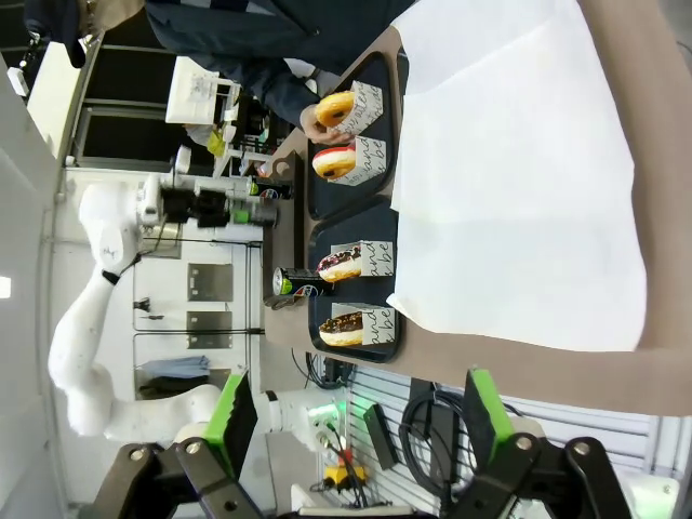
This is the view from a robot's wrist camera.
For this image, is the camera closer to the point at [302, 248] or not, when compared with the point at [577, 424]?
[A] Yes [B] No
B
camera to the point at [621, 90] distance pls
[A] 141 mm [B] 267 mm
B
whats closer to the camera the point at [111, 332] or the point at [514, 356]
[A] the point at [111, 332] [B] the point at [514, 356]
B
